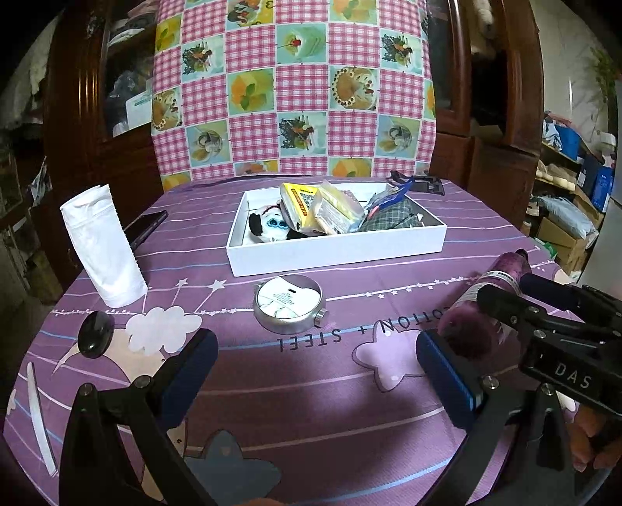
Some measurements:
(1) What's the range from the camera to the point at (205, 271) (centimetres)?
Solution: 27.0 centimetres
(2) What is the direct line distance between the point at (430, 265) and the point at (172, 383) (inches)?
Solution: 11.1 inches
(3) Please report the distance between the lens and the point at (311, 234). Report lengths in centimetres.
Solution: 27.4 centimetres
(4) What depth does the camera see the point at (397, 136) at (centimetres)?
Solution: 53.7 centimetres
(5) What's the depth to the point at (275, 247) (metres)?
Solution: 0.245 metres
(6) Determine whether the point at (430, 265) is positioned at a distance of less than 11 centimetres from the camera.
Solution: No
